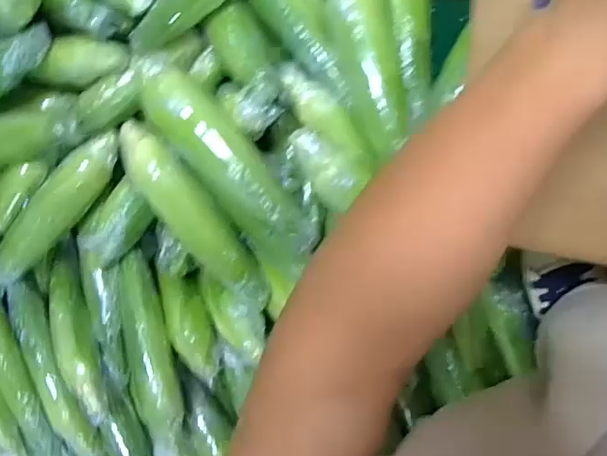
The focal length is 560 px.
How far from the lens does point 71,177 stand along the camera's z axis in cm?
59.6

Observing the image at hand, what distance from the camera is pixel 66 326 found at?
23.29 inches

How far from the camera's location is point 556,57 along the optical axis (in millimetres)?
226

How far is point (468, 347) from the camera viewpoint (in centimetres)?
57.5

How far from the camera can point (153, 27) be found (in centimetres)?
55.4

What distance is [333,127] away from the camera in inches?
22.09

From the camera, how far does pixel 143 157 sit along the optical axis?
574 millimetres

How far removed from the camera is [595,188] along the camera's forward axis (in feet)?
1.156
